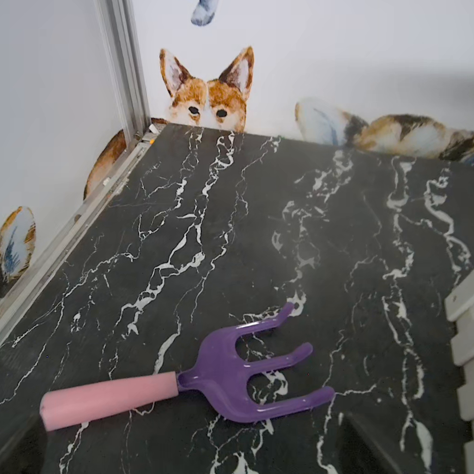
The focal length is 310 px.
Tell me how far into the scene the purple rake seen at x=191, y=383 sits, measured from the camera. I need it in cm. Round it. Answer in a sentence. The camera is separated from the purple rake seen at x=191, y=383 by 24 cm.
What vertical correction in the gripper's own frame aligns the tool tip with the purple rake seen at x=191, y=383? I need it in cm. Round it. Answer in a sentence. The up/down offset of the purple rake seen at x=191, y=383 from the tool axis, in the end effector's frame, is 10 cm down.
